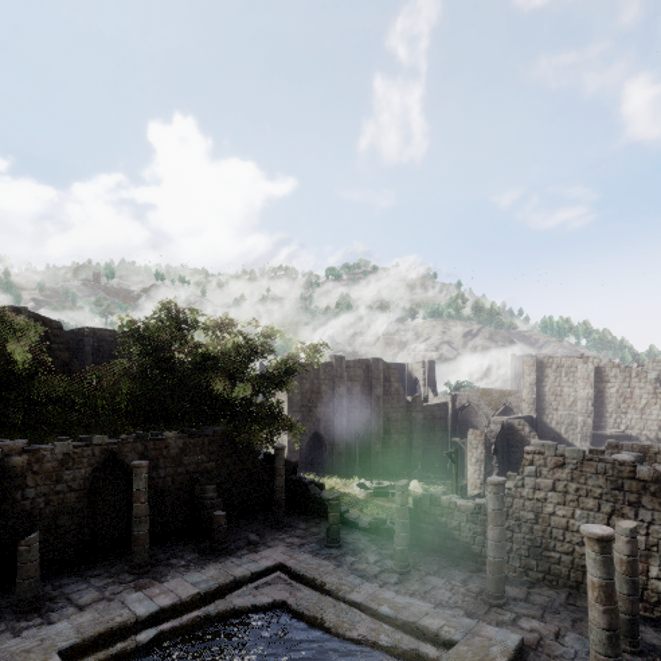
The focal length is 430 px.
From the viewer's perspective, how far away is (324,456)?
4329cm

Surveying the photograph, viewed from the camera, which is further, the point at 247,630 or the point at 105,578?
the point at 105,578

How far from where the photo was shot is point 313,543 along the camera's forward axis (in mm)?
18123

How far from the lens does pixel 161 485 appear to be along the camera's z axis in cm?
1819

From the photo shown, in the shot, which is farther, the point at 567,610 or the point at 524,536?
the point at 524,536

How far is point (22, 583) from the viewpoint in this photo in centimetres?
1199

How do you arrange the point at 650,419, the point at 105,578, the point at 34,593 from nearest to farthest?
the point at 34,593, the point at 105,578, the point at 650,419

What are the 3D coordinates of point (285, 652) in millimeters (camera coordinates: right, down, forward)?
(-1228, 8817, 10900)

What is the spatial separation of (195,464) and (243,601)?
24.8 ft

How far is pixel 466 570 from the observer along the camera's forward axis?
15.6 meters

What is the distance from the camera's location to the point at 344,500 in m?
32.2

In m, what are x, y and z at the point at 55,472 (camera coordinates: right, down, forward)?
(-10.19, 5.33, 15.17)

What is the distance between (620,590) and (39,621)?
16287 millimetres

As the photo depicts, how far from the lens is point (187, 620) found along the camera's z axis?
12.1 metres

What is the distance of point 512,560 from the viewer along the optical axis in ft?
50.6

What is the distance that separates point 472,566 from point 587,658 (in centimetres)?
560

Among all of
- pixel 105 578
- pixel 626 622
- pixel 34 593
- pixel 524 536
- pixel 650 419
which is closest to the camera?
pixel 626 622

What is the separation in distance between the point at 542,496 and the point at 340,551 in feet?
26.7

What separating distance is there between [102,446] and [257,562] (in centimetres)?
765

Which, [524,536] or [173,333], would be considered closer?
[524,536]

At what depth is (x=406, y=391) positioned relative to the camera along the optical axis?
190 feet

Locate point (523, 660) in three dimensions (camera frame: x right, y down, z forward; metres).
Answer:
(4.90, 8.44, 10.34)

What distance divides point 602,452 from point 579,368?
31.9m
